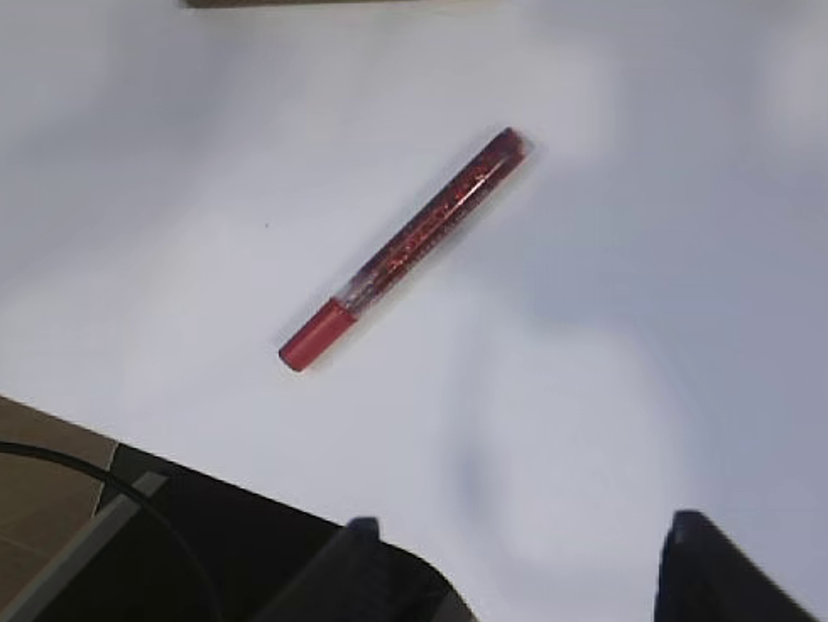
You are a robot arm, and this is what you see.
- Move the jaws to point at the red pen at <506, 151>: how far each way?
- Left by 0.0cm / up by 1.4cm.
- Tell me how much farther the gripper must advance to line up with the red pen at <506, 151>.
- About 23.3cm.
